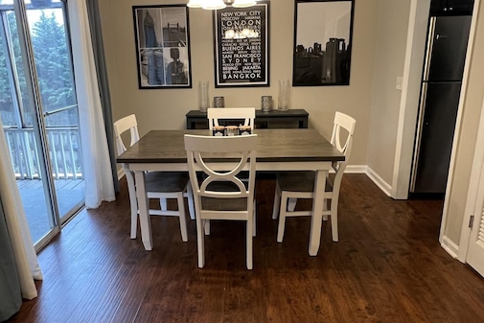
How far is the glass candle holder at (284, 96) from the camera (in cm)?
403.1
